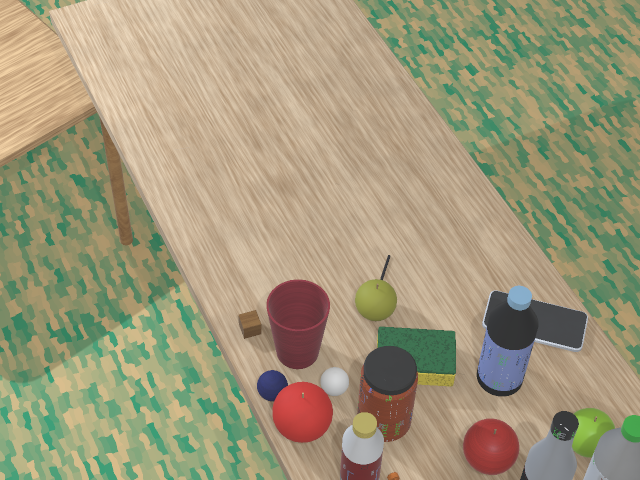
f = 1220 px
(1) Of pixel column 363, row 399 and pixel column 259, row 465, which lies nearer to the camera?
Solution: pixel column 363, row 399
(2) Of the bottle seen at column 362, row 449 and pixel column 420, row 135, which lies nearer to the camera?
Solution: bottle seen at column 362, row 449
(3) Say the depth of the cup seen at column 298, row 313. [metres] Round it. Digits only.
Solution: 1.7
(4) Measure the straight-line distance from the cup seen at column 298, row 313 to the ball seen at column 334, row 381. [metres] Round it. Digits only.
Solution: 0.1
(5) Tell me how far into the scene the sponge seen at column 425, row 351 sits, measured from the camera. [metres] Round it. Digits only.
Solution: 1.7
